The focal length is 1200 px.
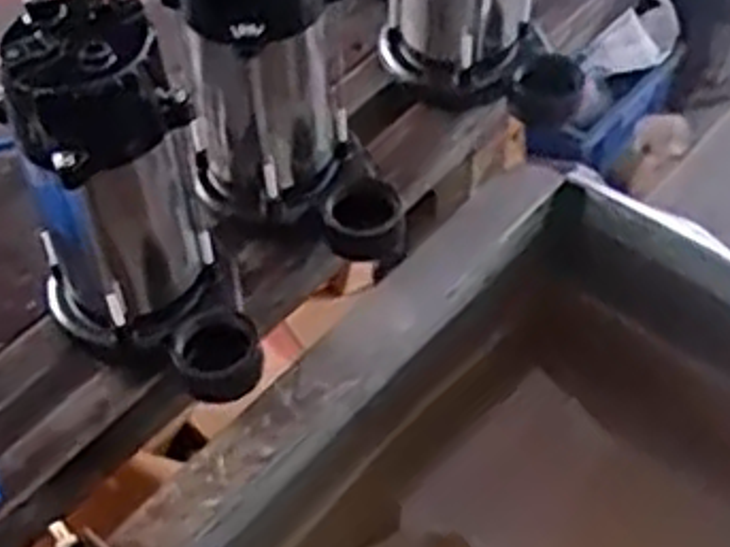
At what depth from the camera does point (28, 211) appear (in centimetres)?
81.6

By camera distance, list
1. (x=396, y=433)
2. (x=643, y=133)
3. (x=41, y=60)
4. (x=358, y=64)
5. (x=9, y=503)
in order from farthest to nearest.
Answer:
(x=643, y=133), (x=358, y=64), (x=396, y=433), (x=9, y=503), (x=41, y=60)

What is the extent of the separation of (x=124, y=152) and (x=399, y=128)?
0.30 meters

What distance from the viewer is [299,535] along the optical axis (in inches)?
31.62

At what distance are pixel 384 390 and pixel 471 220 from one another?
13.7cm

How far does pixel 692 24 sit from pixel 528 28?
100.2 cm

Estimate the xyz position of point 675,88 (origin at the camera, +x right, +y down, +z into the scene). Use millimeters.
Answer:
(481, -287, 1880)

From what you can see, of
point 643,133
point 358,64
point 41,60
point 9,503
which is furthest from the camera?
point 643,133

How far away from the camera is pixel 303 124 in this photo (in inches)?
32.78

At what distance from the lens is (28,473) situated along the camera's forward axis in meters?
0.72

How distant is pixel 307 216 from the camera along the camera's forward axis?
830 millimetres

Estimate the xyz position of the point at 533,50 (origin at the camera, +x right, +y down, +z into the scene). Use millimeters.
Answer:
(128, -171, 919)

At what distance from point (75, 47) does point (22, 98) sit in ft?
0.14

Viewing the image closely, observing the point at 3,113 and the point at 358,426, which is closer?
the point at 3,113

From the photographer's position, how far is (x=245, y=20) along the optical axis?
69.9cm

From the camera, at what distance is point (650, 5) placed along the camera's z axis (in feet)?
5.92

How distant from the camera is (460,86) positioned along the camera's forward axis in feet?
2.96

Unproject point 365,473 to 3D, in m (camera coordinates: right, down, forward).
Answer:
(0.000, 0.136, 0.827)

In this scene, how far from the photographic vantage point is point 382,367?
759 mm

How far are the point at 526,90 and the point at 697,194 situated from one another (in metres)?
0.93

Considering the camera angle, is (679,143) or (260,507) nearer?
(260,507)

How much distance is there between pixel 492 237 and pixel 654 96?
3.633ft
